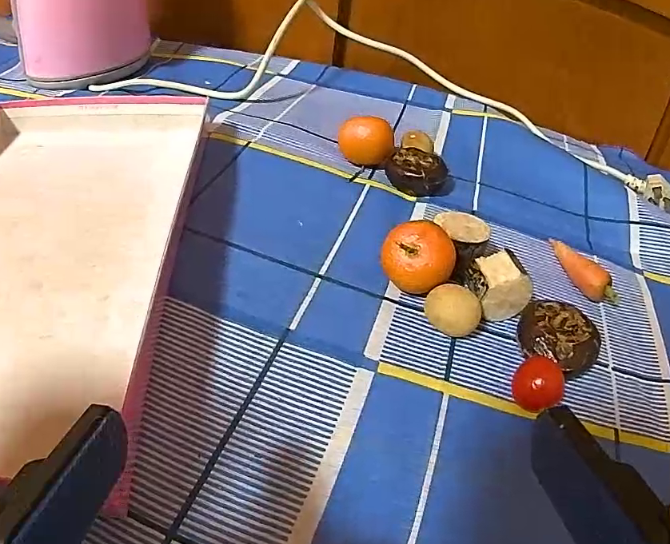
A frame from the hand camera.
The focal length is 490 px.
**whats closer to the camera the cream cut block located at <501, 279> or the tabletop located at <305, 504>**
Going with the tabletop.

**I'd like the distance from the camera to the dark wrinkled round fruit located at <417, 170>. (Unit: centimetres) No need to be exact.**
Looks like 33 cm.

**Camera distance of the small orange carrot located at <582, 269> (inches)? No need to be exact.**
I'd say 11 in.

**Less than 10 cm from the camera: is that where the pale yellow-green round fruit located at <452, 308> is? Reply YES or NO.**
NO

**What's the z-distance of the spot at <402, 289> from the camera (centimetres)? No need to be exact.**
27 cm.

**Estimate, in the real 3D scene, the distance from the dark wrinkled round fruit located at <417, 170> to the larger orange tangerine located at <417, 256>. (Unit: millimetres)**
Roughly 107 mm in a straight line.

